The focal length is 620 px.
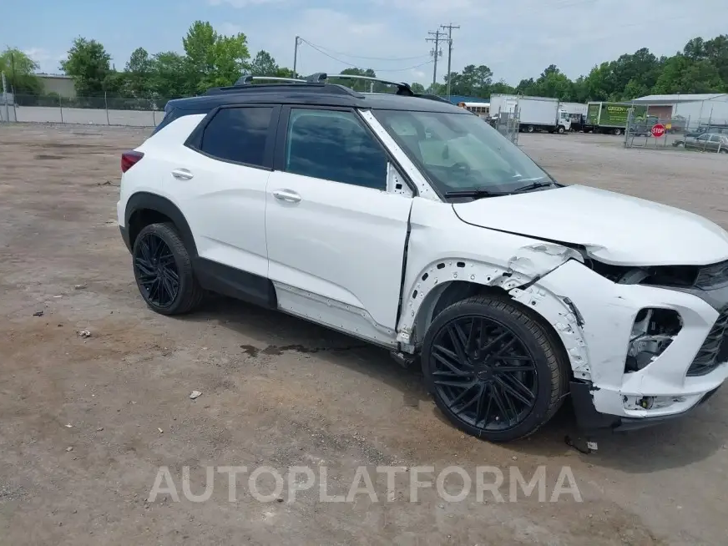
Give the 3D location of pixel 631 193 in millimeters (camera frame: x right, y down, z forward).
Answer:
(6324, -1884, 14702)

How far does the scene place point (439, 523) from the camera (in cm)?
288

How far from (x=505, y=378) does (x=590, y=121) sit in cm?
6726

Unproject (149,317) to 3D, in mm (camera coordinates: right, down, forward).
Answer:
(-1842, 383, 5341)

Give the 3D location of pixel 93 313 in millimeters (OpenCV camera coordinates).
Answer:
(-2348, 351, 5405)

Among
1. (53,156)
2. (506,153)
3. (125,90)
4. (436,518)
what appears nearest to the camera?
(436,518)

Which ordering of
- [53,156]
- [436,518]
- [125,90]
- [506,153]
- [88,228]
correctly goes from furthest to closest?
[125,90]
[53,156]
[88,228]
[506,153]
[436,518]

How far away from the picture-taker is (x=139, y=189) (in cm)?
521

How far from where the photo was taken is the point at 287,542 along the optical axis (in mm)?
2720

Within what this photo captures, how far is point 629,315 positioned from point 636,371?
322 millimetres

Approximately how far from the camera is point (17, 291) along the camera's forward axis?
19.3 feet

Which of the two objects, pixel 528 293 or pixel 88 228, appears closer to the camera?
pixel 528 293

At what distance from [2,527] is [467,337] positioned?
2.41 metres

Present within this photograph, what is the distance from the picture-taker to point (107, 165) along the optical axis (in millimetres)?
17097

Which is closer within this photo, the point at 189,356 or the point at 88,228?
the point at 189,356

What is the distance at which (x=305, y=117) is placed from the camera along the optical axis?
14.1 feet

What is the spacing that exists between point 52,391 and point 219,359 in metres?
1.11

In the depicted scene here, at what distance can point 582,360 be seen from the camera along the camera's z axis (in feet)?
10.3

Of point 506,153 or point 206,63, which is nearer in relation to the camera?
point 506,153

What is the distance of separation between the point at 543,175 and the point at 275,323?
249 centimetres

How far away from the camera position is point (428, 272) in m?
3.55

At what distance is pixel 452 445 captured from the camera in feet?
11.5

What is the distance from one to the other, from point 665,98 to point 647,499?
82059mm
